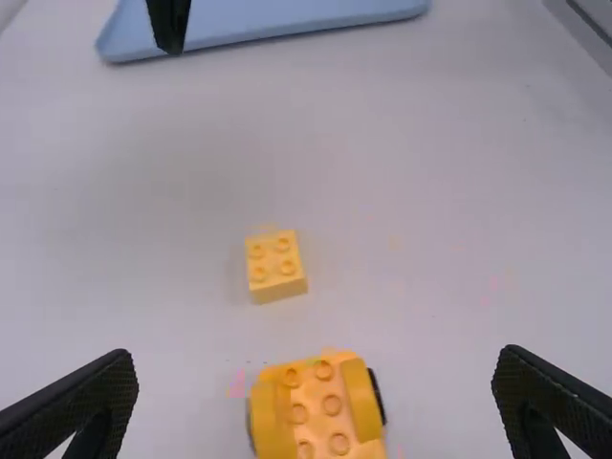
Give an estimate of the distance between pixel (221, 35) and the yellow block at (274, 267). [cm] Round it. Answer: roughly 31 centimetres
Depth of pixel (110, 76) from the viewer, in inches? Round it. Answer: roughly 16 inches
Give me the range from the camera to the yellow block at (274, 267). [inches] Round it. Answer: roughly 9 inches
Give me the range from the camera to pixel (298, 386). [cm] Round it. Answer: roughly 17 centimetres
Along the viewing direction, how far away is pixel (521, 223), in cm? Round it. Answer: roughly 24 centimetres
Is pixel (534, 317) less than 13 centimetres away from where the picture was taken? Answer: no
